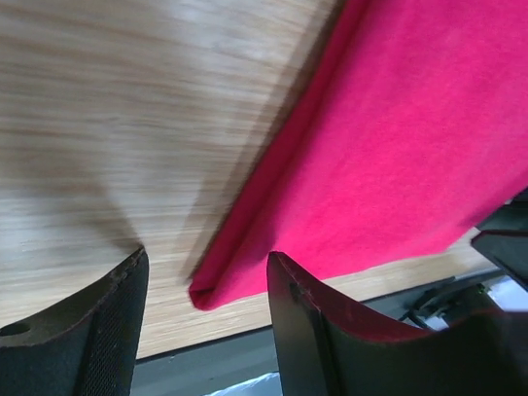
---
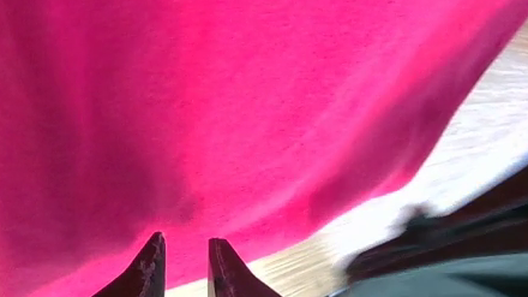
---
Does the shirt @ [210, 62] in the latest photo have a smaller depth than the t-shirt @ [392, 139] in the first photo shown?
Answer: Yes.
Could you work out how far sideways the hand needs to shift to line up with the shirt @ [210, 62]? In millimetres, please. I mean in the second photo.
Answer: Right 6 mm.
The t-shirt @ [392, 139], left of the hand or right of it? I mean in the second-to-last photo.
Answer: Right.
